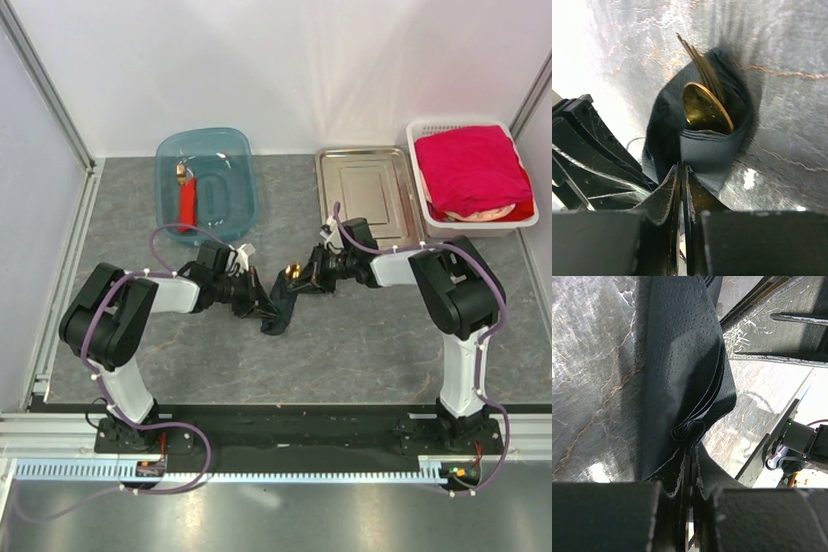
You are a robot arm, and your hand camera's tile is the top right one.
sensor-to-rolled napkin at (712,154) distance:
120 millimetres
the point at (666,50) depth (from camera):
153 millimetres
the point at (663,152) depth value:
143 millimetres
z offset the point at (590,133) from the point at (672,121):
51 millimetres
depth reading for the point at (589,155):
179 millimetres
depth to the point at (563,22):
555 millimetres
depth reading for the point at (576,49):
536 millimetres
